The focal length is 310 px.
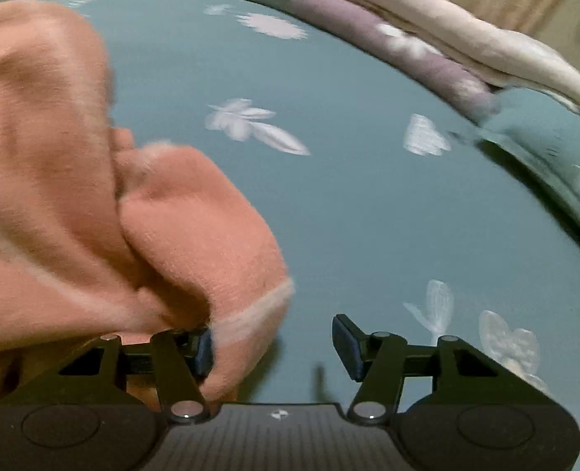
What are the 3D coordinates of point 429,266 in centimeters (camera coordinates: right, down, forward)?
(13.8, 2.9, 28.3)

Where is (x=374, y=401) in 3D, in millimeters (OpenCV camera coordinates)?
(18, 35, 57)

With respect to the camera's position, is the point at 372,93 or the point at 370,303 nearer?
the point at 370,303

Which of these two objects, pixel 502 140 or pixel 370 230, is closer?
pixel 370 230

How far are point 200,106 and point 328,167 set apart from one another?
0.159 m

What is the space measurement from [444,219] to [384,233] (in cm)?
10.5

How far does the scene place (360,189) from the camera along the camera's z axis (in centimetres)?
31.3

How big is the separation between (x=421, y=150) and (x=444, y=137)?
10.9 centimetres

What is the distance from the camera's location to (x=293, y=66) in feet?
1.457

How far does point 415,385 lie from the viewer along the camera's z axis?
199mm

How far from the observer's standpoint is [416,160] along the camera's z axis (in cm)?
38.5

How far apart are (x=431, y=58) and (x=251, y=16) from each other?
0.415m

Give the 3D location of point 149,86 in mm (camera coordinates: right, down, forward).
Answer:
(-169, -185, 318)

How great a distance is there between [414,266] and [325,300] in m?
0.105

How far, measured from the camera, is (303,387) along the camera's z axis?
0.186m

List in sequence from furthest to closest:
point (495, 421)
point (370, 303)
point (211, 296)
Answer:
point (370, 303) > point (211, 296) > point (495, 421)

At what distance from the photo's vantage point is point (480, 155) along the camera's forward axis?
1.600 feet

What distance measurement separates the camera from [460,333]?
0.249 m

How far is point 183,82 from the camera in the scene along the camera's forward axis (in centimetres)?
33.9

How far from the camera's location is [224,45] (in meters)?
0.431

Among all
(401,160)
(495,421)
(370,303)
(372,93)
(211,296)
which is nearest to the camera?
(495,421)

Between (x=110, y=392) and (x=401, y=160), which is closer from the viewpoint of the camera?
(x=110, y=392)

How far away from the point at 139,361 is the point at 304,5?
2.650ft
